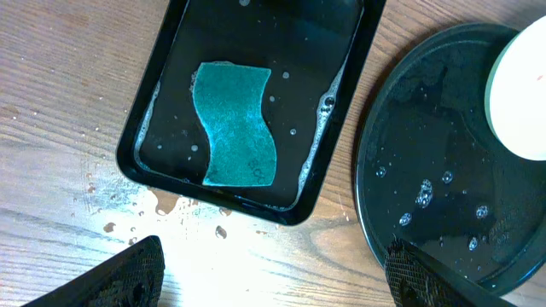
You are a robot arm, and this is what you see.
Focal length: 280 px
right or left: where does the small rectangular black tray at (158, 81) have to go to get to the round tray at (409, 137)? right
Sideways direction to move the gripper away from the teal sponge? right
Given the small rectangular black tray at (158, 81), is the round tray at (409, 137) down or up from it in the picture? down
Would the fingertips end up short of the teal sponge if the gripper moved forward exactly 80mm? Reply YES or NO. YES
